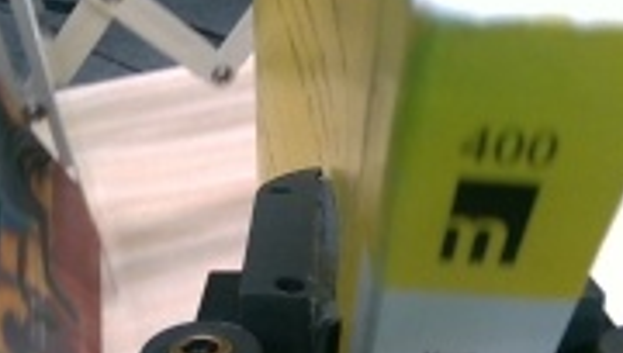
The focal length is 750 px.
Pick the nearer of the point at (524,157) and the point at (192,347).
point at (524,157)

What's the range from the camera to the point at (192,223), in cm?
33.3

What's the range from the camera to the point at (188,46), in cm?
29.9

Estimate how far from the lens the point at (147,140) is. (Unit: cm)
36.9

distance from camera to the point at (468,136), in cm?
4.8

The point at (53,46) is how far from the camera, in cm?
28.4

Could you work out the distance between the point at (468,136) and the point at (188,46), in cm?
26.3

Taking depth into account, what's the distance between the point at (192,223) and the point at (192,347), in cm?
26.2

